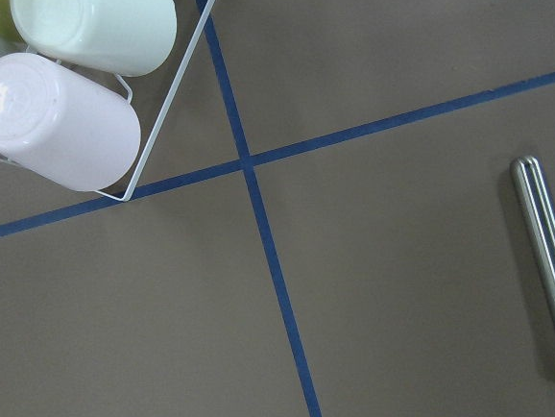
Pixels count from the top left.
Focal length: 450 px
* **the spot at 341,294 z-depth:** 40 centimetres
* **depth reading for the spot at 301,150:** 40 centimetres
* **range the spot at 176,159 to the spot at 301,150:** 11 centimetres
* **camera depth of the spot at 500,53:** 41 centimetres
